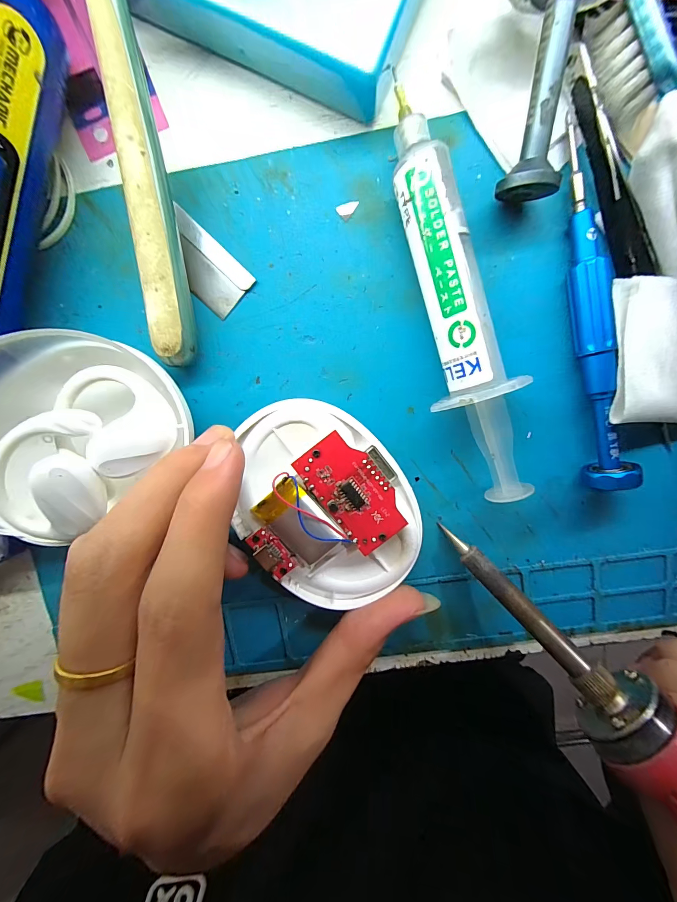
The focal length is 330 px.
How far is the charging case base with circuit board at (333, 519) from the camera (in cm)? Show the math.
Edge pixels: (326, 402), (326, 609)
Actual size ≈ 7.6 cm
Size in the image = 609 − 402 = 207 px
Distance = focal length × actual size ÷ size in the image = 330 × 7.6 ÷ 207 = 12.1 cm
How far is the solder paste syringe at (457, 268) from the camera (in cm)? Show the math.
Edge pixels: (424, 116), (492, 502)
Actual size ≈ 12.9 cm
Size in the image = √((492 − 424)² + (502 − 116)²) = 392 px
Distance = focal length × actual size ÷ size in the image = 330 × 12.9 ÷ 392 = 10.9 cm
